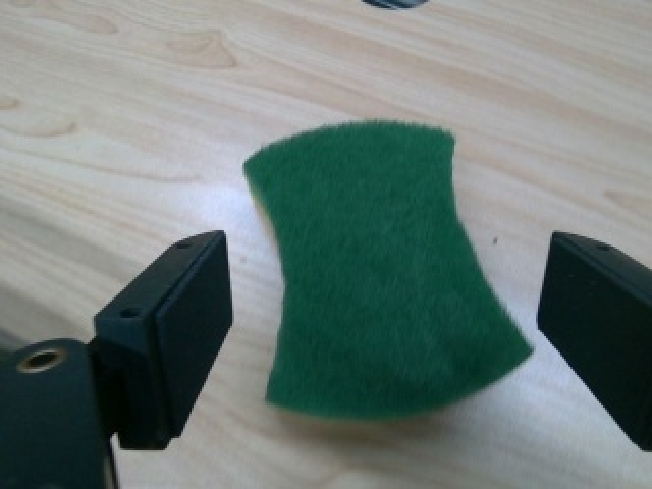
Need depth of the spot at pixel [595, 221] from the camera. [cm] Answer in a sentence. The z-distance from the camera to the spot at pixel [595, 221] is 17.1 centimetres.
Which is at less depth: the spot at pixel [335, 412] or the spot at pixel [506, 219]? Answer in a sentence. Between the spot at pixel [335, 412] and the spot at pixel [506, 219], the one that comes first in depth is the spot at pixel [335, 412].
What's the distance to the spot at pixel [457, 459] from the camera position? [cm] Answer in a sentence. From the lens, the spot at pixel [457, 459] is about 13.8 centimetres away.
